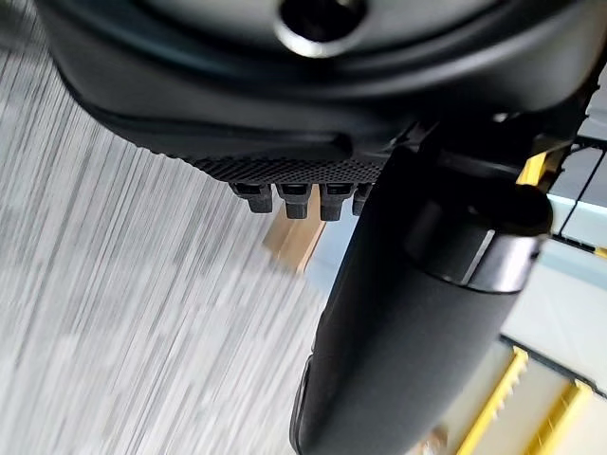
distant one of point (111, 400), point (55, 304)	Point (111, 400).
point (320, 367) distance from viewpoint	0.086 m.
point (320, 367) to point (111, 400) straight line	1.089 m.
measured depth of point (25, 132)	0.487 m.
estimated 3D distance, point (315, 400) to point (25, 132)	0.683 m.
